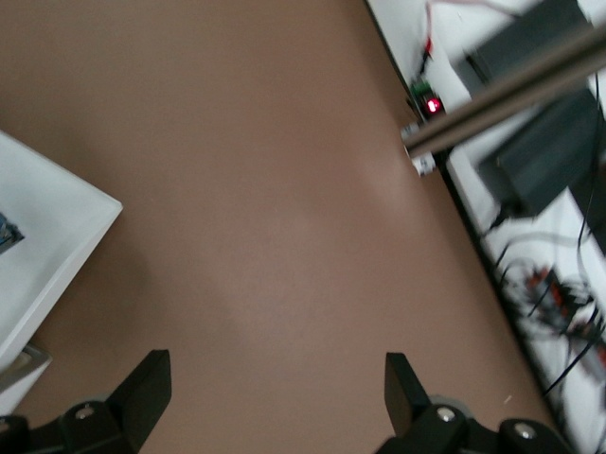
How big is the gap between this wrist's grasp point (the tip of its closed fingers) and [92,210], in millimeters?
341

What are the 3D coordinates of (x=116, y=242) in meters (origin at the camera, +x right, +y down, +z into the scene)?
(-0.240, 0.018, 0.464)

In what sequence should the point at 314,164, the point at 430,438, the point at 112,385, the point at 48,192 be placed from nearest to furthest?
the point at 430,438, the point at 48,192, the point at 112,385, the point at 314,164

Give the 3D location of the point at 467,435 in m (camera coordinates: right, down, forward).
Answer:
(0.044, 0.057, 0.099)

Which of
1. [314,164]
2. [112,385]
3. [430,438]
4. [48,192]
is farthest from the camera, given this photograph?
[314,164]

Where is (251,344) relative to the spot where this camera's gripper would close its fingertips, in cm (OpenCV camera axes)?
(-6.2, 9.8, 33.3)

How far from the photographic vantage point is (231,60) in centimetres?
52.0

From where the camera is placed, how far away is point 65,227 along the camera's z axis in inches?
16.10

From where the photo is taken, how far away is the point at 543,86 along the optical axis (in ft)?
1.171

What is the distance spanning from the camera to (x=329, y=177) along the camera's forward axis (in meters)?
0.543

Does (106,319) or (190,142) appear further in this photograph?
(190,142)

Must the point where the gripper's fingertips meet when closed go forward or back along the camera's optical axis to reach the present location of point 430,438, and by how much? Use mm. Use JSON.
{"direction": "back", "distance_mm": 68}

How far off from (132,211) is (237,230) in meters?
0.137

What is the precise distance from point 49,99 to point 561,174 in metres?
0.720

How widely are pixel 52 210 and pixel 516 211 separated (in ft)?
2.057

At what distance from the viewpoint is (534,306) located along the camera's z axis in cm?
61.1

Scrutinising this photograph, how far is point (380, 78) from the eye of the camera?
576 millimetres

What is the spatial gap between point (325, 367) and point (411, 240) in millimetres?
230

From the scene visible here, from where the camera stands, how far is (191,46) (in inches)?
19.95

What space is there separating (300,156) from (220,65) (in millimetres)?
170

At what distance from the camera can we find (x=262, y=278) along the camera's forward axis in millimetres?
507

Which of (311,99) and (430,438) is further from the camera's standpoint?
(311,99)

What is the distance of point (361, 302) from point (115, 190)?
36.9cm

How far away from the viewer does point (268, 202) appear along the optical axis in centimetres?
51.7

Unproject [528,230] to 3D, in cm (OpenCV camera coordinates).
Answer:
(37.9, 0.3, 61.7)

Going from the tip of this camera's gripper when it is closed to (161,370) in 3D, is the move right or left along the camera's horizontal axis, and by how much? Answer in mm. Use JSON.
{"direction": "left", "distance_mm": 45}
